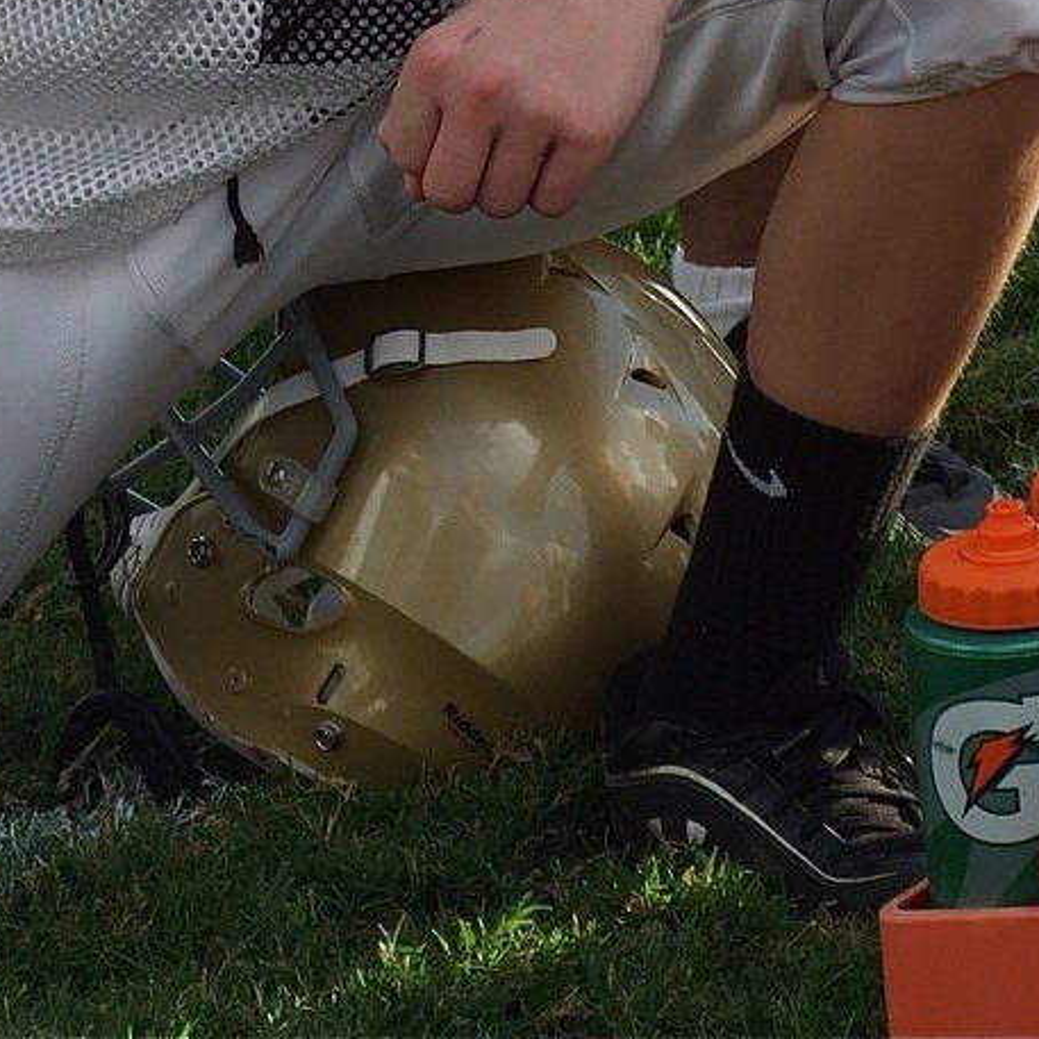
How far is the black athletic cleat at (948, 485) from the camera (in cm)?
495.7
